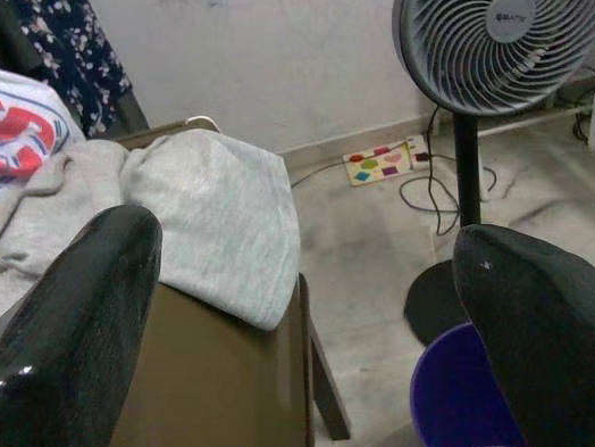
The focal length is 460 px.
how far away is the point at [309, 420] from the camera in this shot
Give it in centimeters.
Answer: 40.7
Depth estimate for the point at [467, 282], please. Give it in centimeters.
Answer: 9.9
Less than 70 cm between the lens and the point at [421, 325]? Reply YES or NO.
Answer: NO
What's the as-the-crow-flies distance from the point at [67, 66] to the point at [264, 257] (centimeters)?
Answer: 78.3
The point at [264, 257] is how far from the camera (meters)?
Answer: 0.361
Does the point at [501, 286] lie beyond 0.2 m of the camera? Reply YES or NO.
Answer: NO
